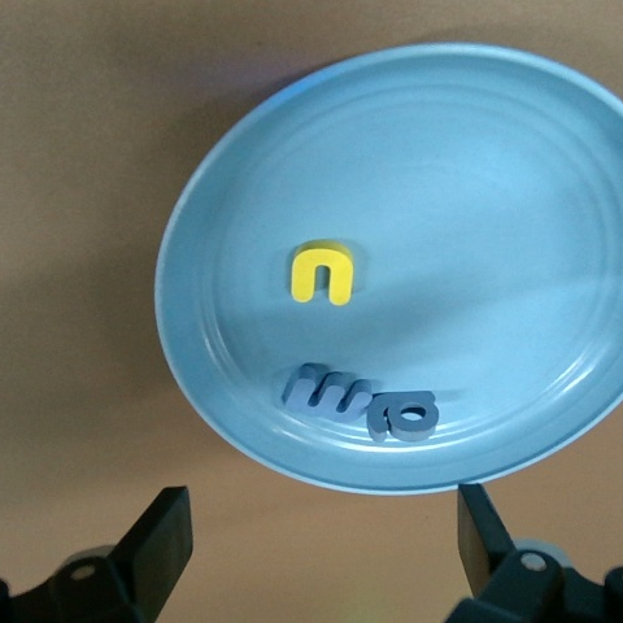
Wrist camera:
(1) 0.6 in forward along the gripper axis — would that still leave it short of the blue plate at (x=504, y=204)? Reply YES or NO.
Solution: YES
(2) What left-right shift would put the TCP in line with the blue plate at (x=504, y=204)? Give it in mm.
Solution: The lateral shift required before the jaws line up with the blue plate at (x=504, y=204) is 65 mm to the right.
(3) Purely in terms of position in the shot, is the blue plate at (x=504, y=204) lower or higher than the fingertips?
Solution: The blue plate at (x=504, y=204) is higher in the shot.
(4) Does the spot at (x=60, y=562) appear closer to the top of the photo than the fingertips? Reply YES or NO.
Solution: NO.
